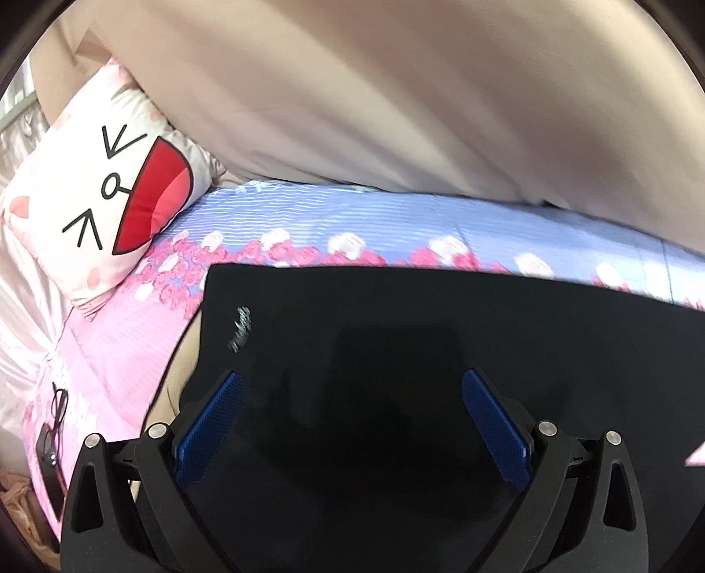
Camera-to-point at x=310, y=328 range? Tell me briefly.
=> It's about 21.5 centimeters away.
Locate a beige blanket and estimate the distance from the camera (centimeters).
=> x=397, y=88, 18.6 centimeters
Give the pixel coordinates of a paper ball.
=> The camera can't see the paper ball from here.
